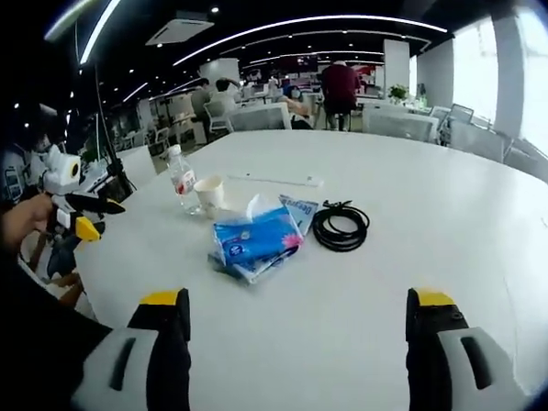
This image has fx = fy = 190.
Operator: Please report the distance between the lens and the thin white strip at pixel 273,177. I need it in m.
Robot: 0.595
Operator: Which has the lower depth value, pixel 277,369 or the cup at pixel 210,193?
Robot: pixel 277,369
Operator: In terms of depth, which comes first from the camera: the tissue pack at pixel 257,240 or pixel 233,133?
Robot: tissue pack at pixel 257,240
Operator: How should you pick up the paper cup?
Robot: Gently, keeping it upright without crushing it
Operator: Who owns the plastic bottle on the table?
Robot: I can't tell who owns the bottle from this photo.
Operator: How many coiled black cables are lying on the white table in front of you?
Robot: One
